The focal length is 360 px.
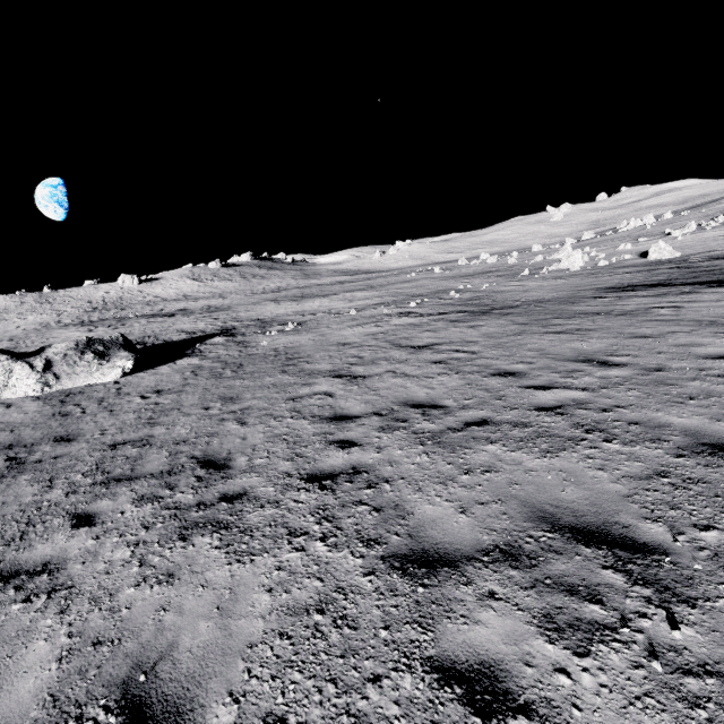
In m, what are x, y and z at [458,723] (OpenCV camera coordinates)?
(0.63, 2.35, 2.36)

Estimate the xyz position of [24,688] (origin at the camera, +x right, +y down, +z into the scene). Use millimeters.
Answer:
(-2879, 2782, 3086)

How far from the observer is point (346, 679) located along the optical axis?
2.72 m

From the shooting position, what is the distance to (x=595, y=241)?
45594mm

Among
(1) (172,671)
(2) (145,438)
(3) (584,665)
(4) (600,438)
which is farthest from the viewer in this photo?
(2) (145,438)

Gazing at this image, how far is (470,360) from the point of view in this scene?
9.88 meters

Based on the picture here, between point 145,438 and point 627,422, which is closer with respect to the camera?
point 627,422

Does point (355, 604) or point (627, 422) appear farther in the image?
point (627, 422)

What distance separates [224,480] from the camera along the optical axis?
19.3ft

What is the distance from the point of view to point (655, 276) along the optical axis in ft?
60.9

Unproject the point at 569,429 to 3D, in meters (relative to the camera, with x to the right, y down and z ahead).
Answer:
(3.20, 1.04, 5.58)

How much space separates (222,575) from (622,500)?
445 centimetres

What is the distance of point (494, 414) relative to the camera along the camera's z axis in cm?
649

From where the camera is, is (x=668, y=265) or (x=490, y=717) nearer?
(x=490, y=717)

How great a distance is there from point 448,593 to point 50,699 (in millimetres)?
3406

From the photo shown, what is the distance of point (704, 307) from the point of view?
445 inches

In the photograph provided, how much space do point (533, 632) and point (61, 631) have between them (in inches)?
173

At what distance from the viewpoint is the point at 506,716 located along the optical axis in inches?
92.4

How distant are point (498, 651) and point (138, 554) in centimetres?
418

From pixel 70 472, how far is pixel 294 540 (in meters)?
5.93

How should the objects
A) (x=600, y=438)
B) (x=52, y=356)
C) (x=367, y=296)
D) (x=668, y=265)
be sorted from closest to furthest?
(x=600, y=438), (x=52, y=356), (x=668, y=265), (x=367, y=296)

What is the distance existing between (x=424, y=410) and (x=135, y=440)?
6696 millimetres

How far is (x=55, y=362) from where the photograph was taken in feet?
51.9
